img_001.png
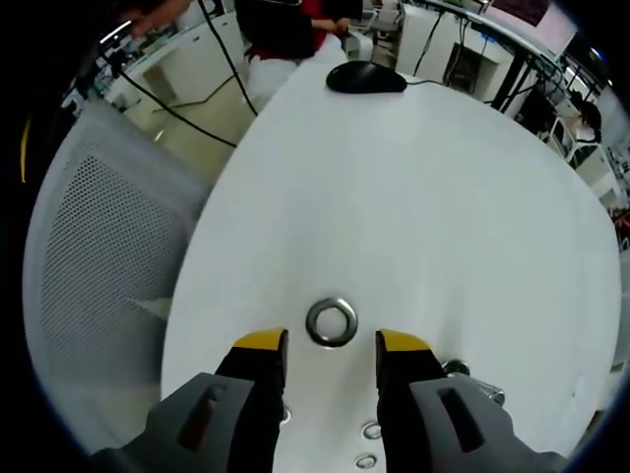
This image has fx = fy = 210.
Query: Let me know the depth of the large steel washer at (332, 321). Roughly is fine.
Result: Approximately 13 cm
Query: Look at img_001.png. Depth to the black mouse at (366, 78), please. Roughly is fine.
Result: Approximately 20 cm
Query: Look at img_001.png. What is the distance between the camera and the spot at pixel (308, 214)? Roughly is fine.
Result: Approximately 16 cm
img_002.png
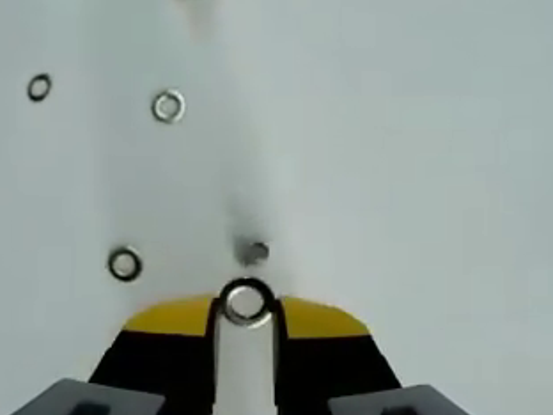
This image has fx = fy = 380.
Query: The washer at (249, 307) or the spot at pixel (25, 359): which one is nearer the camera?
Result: The washer at (249, 307)
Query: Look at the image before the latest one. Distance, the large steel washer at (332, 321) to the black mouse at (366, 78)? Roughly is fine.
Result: Approximately 27 cm
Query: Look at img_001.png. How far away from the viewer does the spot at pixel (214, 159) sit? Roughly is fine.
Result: Approximately 113 cm
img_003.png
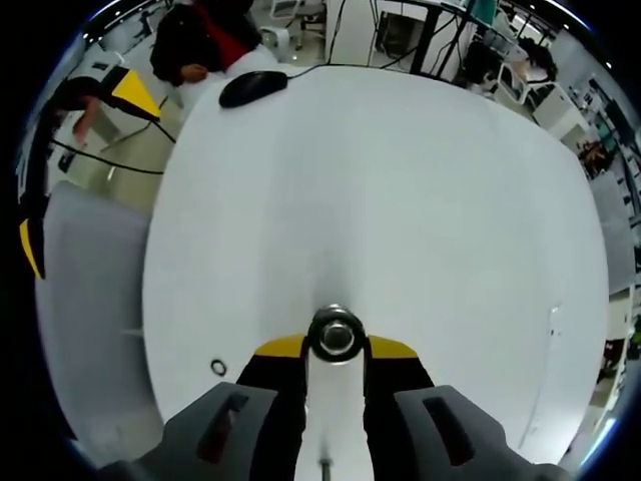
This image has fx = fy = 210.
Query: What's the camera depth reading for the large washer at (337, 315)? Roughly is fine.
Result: Approximately 13 cm
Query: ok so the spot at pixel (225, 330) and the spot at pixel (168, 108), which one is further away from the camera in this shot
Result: The spot at pixel (168, 108)
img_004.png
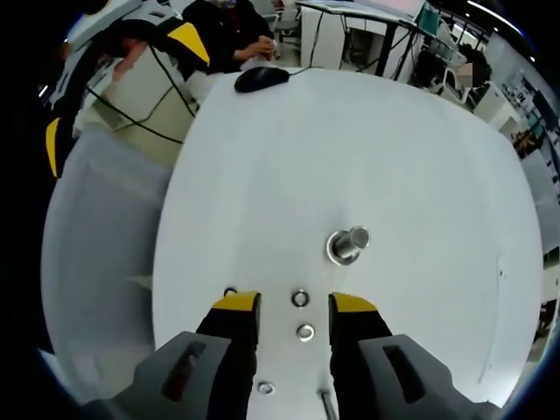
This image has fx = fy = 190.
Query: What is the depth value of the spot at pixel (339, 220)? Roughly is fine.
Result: Approximately 20 cm
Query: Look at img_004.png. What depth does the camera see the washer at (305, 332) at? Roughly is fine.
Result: Approximately 16 cm
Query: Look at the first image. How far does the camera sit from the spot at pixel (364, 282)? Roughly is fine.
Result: Approximately 14 cm
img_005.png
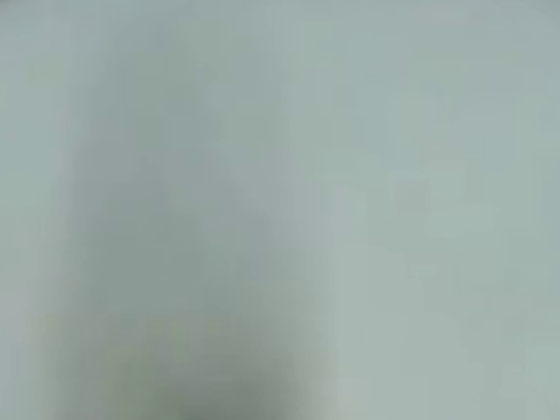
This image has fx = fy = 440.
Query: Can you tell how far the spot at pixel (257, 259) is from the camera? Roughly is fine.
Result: Approximately 15 cm
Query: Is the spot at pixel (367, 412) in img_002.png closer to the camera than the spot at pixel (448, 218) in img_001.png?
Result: Yes
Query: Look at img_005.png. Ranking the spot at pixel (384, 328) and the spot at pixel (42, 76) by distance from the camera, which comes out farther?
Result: The spot at pixel (42, 76)
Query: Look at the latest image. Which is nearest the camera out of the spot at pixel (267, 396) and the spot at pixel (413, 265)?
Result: The spot at pixel (267, 396)
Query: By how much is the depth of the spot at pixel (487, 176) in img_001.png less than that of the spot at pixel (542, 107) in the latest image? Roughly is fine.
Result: 6 cm
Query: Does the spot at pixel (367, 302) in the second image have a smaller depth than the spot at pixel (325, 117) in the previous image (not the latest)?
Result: Yes
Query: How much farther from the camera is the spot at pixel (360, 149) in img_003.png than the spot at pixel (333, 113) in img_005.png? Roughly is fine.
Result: 3 cm
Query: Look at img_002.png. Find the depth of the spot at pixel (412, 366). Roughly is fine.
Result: Approximately 20 cm
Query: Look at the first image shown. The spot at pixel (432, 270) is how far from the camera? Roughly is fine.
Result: Approximately 14 cm
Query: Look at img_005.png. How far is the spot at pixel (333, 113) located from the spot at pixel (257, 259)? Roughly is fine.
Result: Approximately 8 cm
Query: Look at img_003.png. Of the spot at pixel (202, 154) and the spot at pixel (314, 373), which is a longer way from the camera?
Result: The spot at pixel (202, 154)
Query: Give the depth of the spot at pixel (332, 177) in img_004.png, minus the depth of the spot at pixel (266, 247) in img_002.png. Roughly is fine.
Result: 3 cm
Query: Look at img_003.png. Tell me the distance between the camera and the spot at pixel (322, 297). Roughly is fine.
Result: Approximately 18 cm
